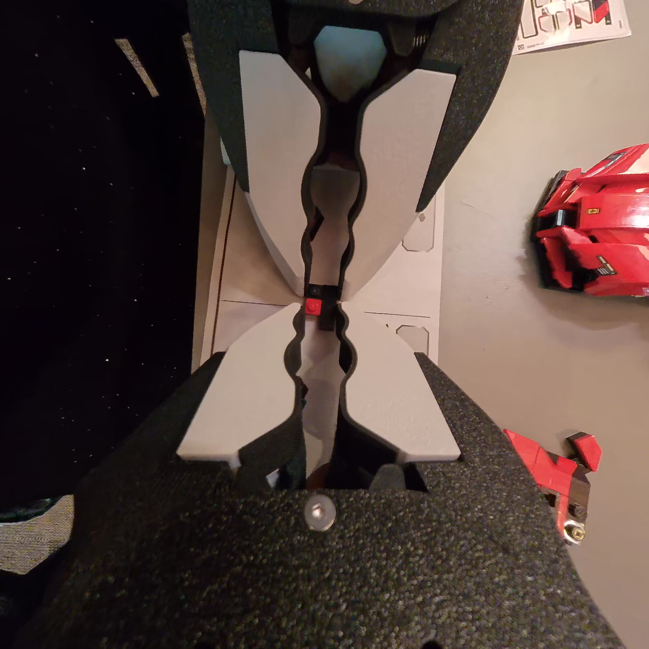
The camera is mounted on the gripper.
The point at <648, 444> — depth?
0.131 m.
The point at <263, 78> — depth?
0.086 m.
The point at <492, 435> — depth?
0.068 m.
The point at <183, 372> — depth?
0.178 m.
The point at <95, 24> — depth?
0.158 m.
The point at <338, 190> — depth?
0.155 m.
